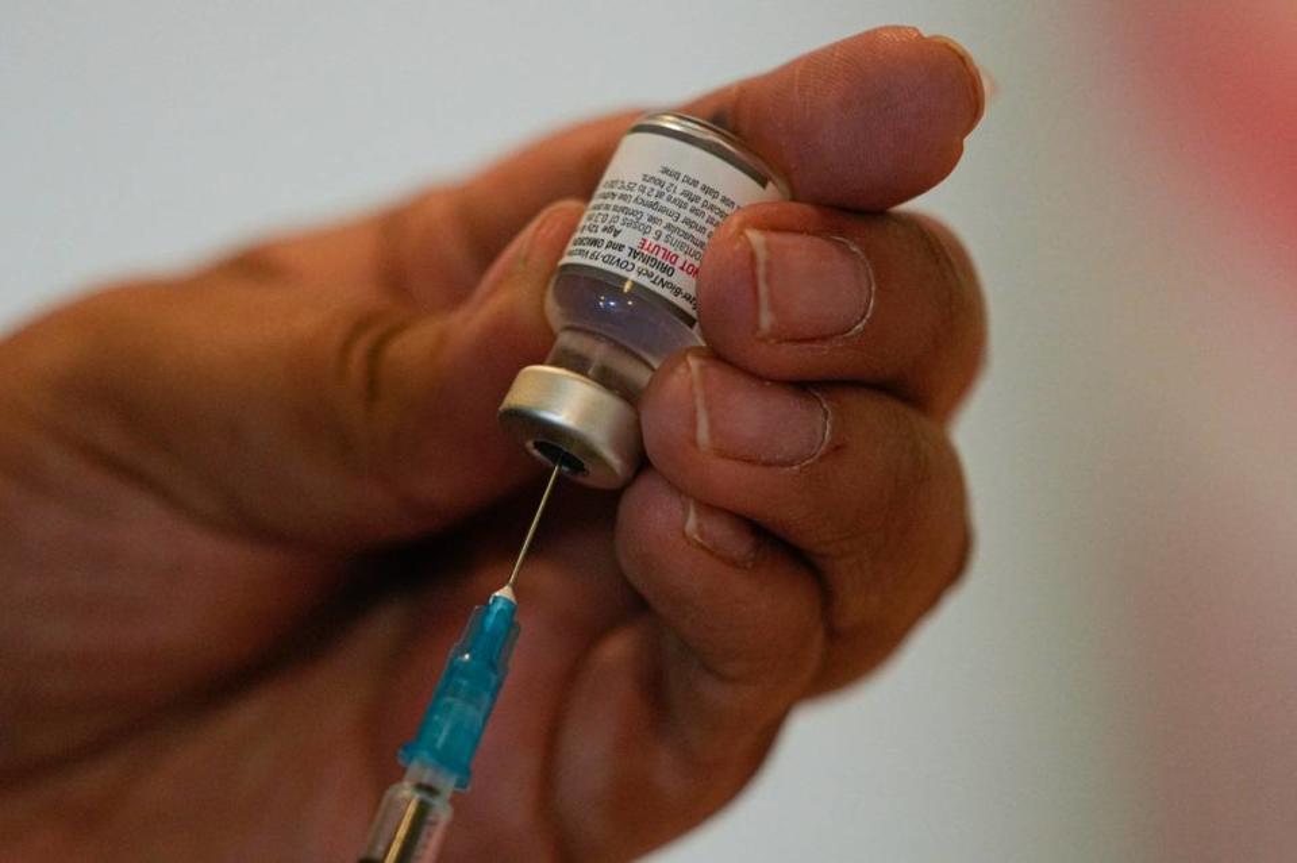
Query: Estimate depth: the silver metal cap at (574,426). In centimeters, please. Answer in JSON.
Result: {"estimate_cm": 14.4}
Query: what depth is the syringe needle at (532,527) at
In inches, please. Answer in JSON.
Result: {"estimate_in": 6.0}
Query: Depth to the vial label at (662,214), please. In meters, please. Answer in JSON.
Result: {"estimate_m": 0.145}
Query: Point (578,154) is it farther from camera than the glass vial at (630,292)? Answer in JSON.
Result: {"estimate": true}
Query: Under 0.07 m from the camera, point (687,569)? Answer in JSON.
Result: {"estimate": false}
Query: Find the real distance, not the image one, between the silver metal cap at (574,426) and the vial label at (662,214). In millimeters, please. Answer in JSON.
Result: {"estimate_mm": 19}
